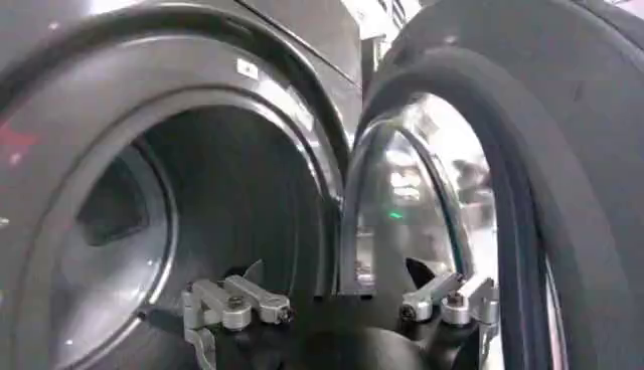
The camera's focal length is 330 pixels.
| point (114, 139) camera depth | 28.1 centimetres |
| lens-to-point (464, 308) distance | 13.7 centimetres |
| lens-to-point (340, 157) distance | 59.1 centimetres |
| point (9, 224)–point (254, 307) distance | 19.4 centimetres |
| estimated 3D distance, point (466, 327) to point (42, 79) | 30.3 centimetres |
